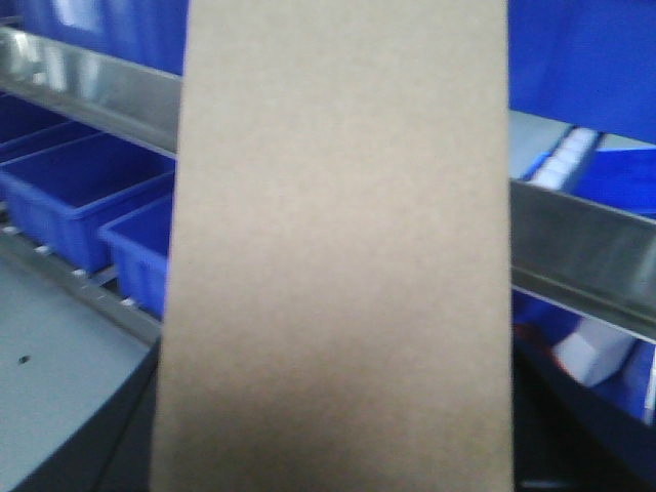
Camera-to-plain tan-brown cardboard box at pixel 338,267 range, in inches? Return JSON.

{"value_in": 3.2}

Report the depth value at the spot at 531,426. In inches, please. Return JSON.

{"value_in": 3.3}

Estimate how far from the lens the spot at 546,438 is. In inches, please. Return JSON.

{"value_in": 3.2}

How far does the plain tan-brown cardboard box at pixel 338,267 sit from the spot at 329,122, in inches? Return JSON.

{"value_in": 1.0}

